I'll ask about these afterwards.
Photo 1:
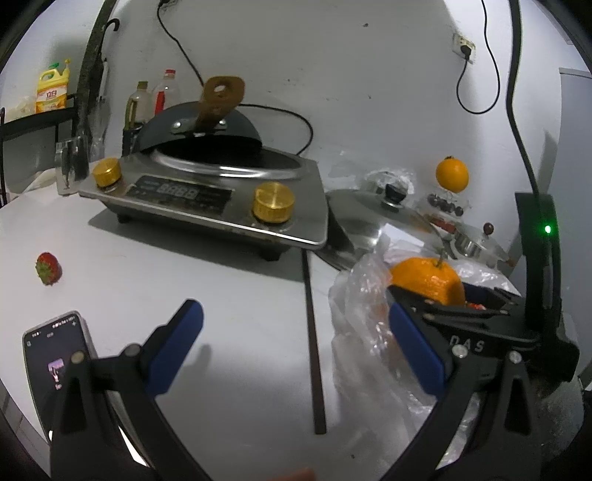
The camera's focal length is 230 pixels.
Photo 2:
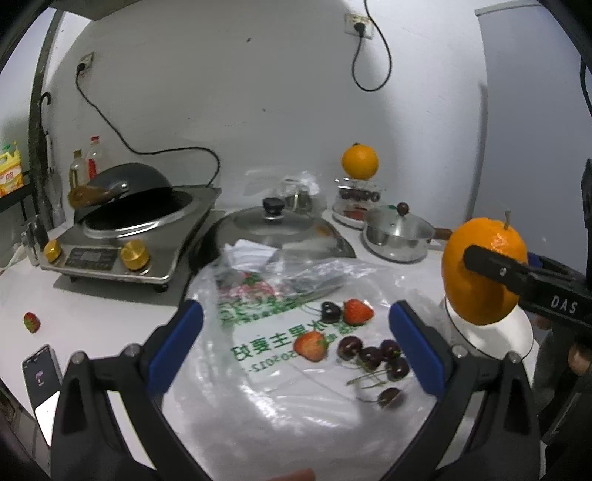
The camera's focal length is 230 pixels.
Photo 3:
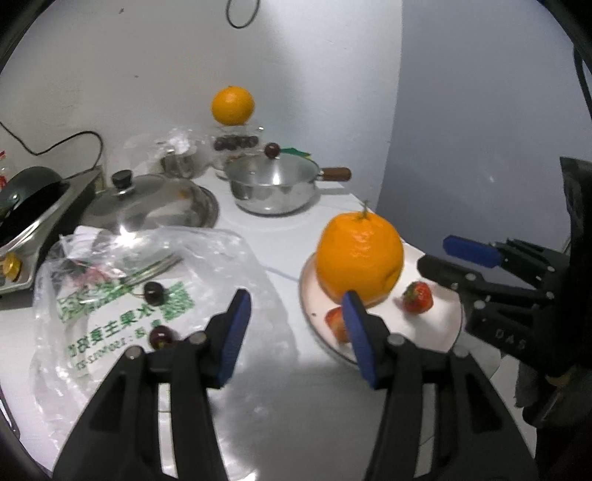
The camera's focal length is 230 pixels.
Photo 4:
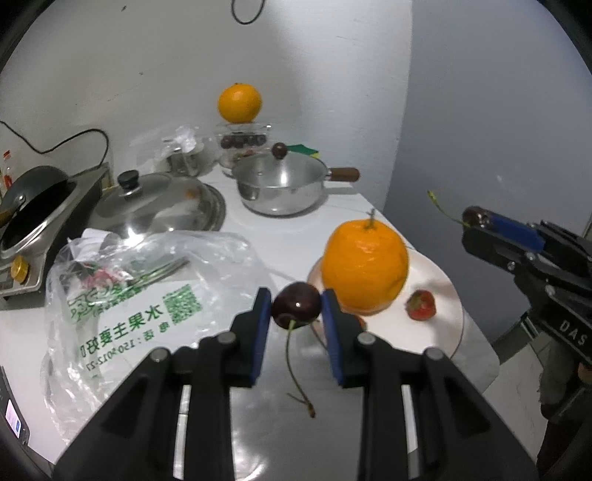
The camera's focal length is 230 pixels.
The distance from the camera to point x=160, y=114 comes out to 0.45 m.
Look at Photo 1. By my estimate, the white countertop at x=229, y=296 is 0.21 m from the camera.
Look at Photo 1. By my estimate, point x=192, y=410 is 0.10 m from the camera.
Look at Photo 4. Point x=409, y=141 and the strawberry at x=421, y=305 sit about 0.41 m from each other.
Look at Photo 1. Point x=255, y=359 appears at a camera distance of 0.15 m.
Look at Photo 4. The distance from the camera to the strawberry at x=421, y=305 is 0.20 m.
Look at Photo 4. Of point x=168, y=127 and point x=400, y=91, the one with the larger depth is point x=400, y=91.
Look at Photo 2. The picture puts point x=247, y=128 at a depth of 0.59 m.
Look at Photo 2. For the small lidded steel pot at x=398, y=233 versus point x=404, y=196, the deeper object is point x=404, y=196.
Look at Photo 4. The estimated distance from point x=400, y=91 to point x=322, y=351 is 0.80 m.
